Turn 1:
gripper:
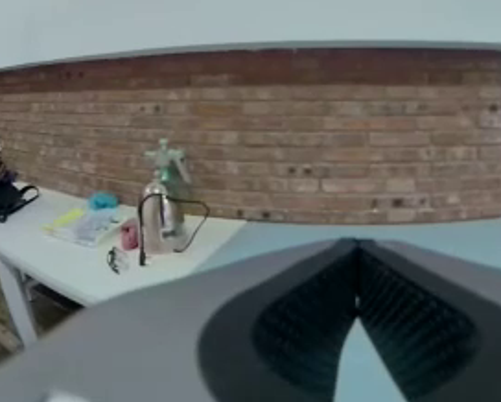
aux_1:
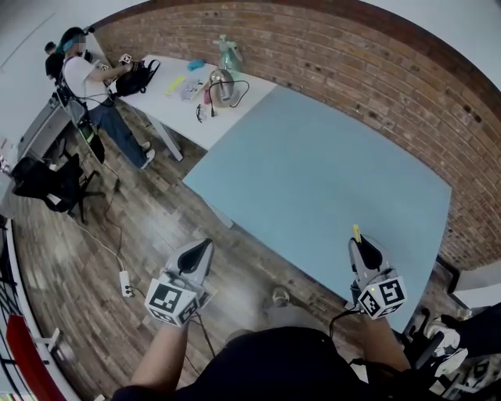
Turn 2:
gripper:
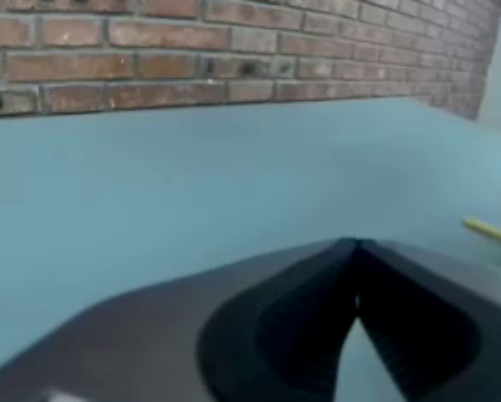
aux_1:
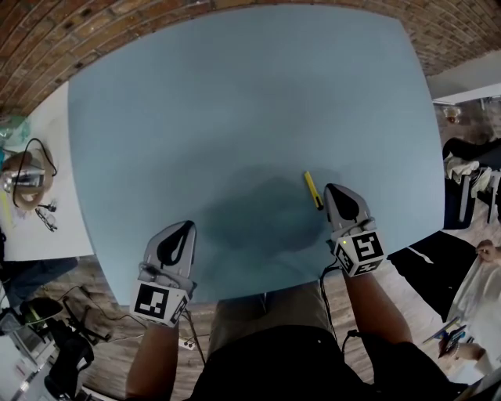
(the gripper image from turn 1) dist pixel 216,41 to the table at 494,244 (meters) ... 1.118
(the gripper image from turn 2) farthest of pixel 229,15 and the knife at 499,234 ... pixel 229,15
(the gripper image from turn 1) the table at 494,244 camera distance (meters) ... 0.643
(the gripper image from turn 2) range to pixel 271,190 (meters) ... 0.355
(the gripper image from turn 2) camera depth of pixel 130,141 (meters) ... 0.439
